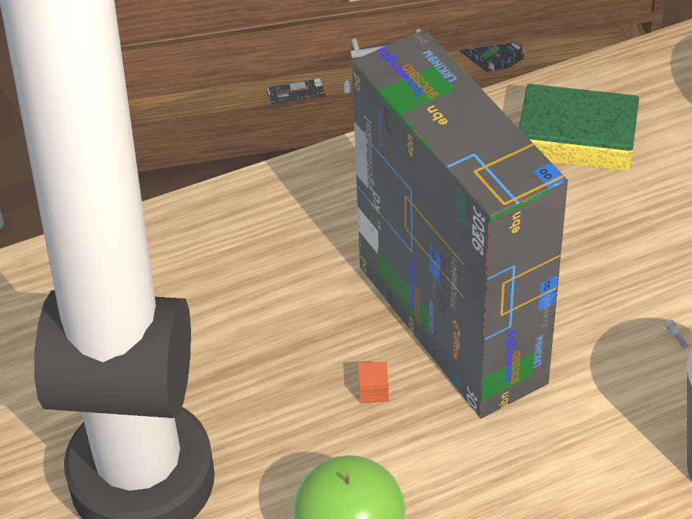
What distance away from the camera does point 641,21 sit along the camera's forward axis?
274.9 cm

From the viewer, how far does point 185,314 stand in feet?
3.704

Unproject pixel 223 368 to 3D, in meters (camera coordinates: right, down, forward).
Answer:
(-0.092, 0.082, 1.298)

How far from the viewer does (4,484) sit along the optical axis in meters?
1.237

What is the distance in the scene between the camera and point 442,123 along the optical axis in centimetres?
114.8

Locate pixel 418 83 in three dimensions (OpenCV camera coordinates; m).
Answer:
(0.049, -0.119, 1.174)

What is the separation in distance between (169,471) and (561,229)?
316 millimetres

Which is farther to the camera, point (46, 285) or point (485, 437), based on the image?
point (46, 285)

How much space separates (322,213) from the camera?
139.7cm

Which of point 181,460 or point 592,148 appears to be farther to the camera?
point 592,148

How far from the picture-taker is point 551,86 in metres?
1.440

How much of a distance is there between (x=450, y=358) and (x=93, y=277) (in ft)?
1.083

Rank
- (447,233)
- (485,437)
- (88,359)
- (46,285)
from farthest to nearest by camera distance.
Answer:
1. (46,285)
2. (485,437)
3. (447,233)
4. (88,359)

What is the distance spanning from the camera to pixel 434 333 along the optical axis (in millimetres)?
1271

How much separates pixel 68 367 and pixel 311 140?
165.9 centimetres

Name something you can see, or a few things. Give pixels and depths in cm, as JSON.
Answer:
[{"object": "sponge", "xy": [581, 125], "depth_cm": 140.9}, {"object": "box", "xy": [457, 220], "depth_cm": 114.3}]

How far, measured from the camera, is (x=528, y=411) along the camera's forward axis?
126.3 cm

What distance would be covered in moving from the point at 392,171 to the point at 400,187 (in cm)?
1.2
